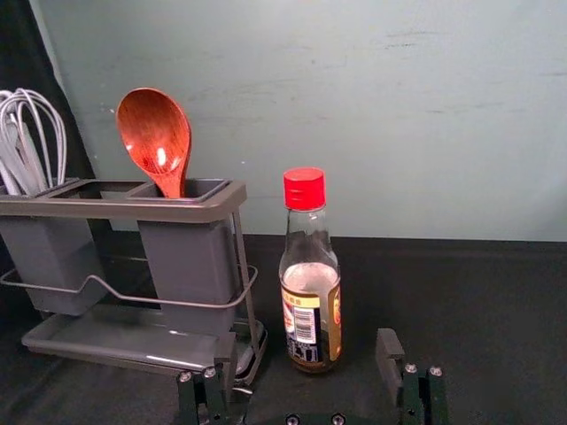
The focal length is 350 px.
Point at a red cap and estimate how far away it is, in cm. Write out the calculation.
Pixel: (304, 183)
Opposite edges: (284, 190), (324, 187)
Apparent size = sqrt((324 - 284)**2 + (190 - 187)**2) = 40 px
Actual size ~ 2.7 cm
Distance from the camera = focal length * actual size / apparent size = 350 * 2.7 / 40 = 23.6 cm
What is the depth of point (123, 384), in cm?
30.3
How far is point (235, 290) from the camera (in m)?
0.286
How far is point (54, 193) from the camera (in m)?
0.280
